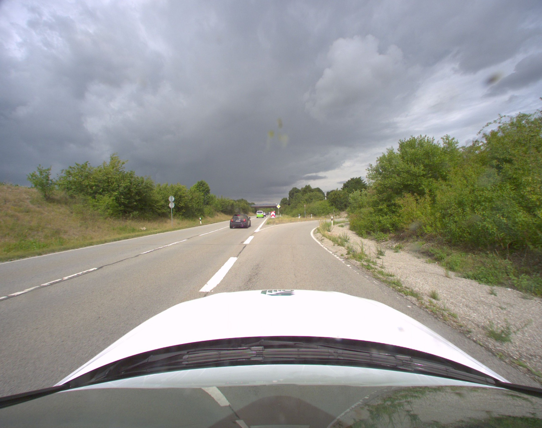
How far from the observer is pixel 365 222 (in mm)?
12941

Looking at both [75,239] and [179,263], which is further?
[75,239]

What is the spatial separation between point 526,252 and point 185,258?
31.4 ft

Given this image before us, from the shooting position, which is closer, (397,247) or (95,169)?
(397,247)

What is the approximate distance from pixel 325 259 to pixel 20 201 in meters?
19.5

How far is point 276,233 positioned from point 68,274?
10772mm

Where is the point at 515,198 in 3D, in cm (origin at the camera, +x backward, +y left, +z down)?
(-600, -713, -41)

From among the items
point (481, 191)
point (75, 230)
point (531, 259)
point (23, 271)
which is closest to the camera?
point (531, 259)

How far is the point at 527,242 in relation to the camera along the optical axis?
5.34 m

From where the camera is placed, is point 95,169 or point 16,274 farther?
point 95,169

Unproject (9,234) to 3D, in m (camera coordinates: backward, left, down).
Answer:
(-10.28, 13.44, 1.10)

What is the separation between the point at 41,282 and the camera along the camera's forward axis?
456 cm

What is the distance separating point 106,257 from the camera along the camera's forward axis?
23.2 ft

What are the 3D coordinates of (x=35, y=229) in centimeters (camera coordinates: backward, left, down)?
(-1155, 1361, 95)

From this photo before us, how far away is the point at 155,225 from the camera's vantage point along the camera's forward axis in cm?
2211

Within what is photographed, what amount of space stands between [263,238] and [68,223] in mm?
13742

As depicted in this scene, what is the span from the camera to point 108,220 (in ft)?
56.0

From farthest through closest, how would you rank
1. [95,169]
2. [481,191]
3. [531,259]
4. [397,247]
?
[95,169], [397,247], [481,191], [531,259]

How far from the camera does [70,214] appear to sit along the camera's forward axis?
14893 millimetres

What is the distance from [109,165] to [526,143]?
2997cm

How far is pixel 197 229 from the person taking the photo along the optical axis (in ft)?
60.1

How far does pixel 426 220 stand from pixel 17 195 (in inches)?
950

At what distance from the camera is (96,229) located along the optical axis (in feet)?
49.3
